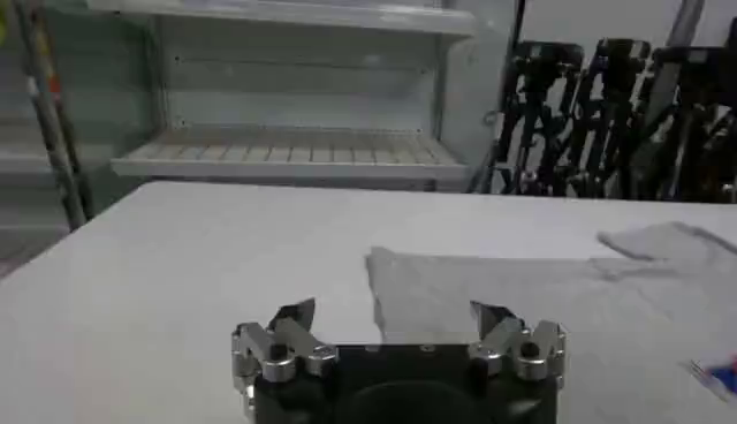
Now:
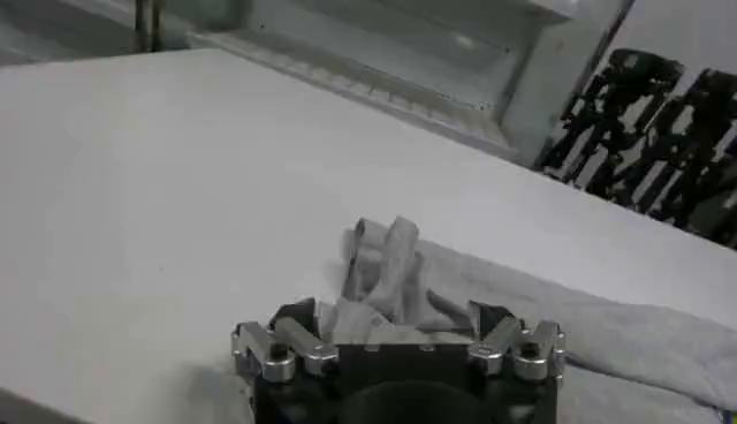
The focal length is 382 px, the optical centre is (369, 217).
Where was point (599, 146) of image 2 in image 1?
[535, 137]
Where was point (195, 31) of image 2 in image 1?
[117, 156]
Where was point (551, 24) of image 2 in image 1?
[456, 42]
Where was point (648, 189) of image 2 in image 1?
[589, 157]
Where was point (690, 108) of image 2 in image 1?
[599, 75]
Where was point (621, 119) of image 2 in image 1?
[545, 103]
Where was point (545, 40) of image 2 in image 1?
[453, 55]
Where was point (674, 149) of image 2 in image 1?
[597, 114]
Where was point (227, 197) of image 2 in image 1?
[234, 388]
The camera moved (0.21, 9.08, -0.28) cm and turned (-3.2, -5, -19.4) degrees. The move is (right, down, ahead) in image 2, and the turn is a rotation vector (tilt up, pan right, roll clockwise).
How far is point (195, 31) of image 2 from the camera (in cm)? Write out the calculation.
In image 1: (117, 156)
Lens distortion: small
Without the rotation = (117, 156) rotated by (3.2, 5, 19.4) degrees = (194, 65)
Parallax in y = 65 - 31 = 34 px
Pixels from centre = 65 - 217 = -152 px
Depth = (focal length * move down - pixels from centre * move ahead) / parallax = (382 * 9.08 - (-152) * (-0.28)) / 34 = (3468.56 - 42.56) / 34 = 3426 / 34 = 100.8 cm
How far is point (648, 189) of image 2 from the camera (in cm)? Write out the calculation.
In image 1: (589, 157)
Lens distortion: small
Without the rotation = (589, 157) rotated by (3.2, 5, 19.4) degrees = (648, 219)
Parallax in y = 219 - 189 = 30 px
Pixels from centre = 219 - 217 = 2 px
Depth = (focal length * move down - pixels from centre * move ahead) / parallax = (382 * 9.08 - 2 * (-0.28)) / 30 = (3468.56 - (-0.56)) / 30 = 3469.12 / 30 = 115.6 cm
